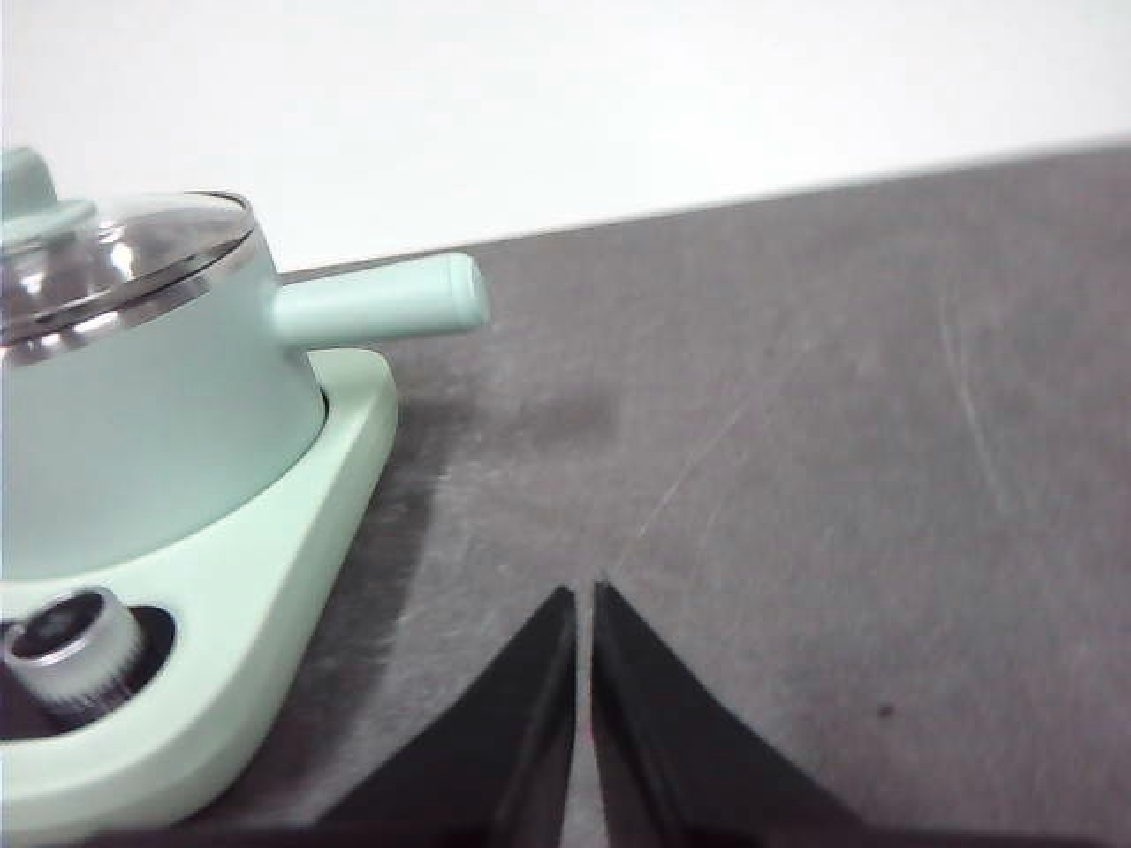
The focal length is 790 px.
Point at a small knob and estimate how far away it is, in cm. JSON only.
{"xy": [30, 193], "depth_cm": 28.7}
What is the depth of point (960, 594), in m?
0.276
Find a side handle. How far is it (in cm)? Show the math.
Pixel: (380, 299)
Endpoints: (271, 323), (485, 287)
Span in pixels = sqrt((485 - 271)**2 + (323 - 287)**2) = 217 px
Real span ~ 8.3 cm
Depth = focal length * real span / span in pixels = 790 * 8.3 / 217 = 30.2 cm
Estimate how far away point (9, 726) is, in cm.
22.6
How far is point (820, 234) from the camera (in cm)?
58.1
